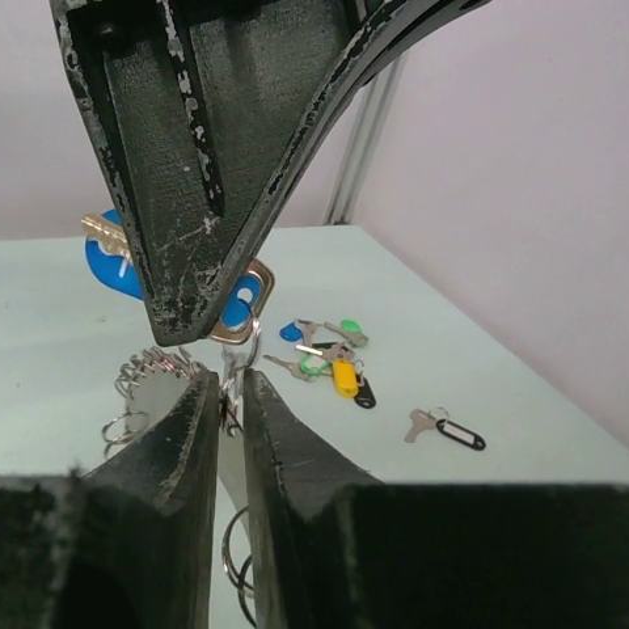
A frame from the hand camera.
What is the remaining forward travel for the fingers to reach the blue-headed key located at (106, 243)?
2.5 centimetres from the fingertips.
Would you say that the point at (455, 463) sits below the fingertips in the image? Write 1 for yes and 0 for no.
1.
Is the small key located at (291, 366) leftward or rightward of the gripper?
Hmm, right.
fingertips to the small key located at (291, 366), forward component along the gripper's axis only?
24.4 centimetres forward.
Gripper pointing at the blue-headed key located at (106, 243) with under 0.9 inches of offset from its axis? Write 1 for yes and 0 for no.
0
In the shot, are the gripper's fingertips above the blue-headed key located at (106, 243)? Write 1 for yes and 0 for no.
0.
